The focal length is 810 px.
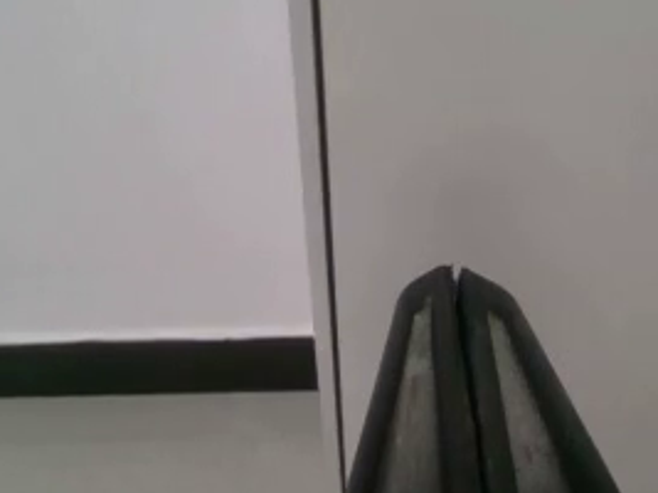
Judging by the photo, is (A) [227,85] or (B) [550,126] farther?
(A) [227,85]

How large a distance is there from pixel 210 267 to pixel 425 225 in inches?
15.55

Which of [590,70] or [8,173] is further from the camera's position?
[8,173]

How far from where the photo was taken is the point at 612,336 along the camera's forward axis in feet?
1.455

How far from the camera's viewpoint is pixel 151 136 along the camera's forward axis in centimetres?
68.0

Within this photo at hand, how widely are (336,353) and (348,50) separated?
0.174 meters

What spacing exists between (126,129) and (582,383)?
41.5 centimetres

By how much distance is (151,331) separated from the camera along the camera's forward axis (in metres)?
0.802

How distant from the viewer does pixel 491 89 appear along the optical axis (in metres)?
0.354

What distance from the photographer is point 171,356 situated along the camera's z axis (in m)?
0.807

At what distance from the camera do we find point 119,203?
719 millimetres

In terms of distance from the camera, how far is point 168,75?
0.649 m

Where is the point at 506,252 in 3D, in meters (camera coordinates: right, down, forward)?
(0.090, 0.004, 0.407)

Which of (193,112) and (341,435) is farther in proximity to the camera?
(193,112)

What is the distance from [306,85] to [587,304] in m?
0.197

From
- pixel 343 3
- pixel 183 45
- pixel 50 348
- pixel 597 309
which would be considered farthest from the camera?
pixel 50 348

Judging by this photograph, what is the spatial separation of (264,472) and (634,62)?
0.542 m

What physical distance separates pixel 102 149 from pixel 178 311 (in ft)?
0.589

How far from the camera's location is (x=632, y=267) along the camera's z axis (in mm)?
414

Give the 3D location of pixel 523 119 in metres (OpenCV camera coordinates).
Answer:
(0.087, -0.056, 0.363)

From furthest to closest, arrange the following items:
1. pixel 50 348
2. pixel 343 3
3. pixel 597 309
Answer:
pixel 50 348
pixel 597 309
pixel 343 3

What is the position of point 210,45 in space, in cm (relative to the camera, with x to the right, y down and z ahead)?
(-8.8, -14.9, 63.5)

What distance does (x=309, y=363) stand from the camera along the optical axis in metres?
0.812
